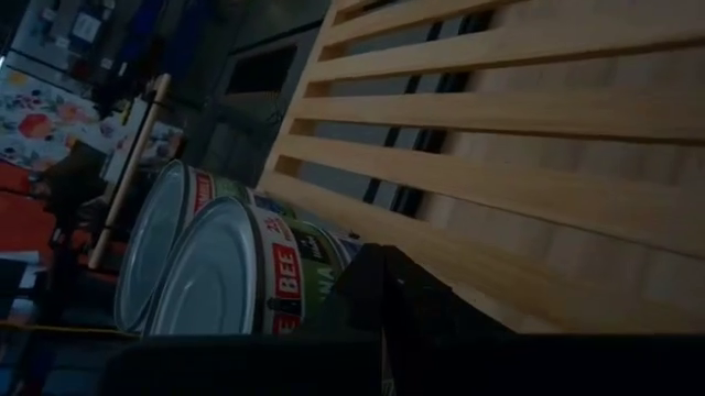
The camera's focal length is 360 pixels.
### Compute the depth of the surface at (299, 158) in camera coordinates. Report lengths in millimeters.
217 mm from the camera.

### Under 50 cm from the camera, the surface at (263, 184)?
yes

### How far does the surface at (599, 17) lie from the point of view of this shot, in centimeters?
10.7 cm, roughly.

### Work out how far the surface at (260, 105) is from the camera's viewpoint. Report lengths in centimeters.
It's 291.8 cm away.

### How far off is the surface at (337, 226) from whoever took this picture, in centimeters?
The surface at (337, 226) sits about 17.1 cm away.

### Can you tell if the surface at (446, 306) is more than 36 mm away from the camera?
yes

